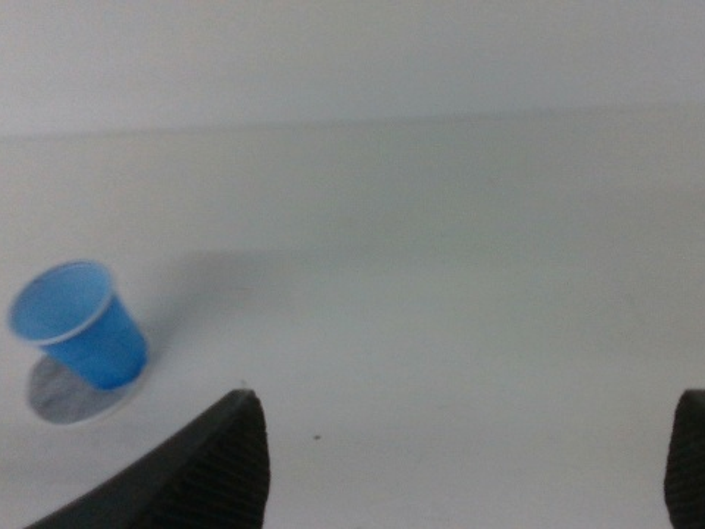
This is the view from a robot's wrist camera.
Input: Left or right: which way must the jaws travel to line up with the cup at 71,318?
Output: left
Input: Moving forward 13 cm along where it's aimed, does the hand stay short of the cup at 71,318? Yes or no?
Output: yes
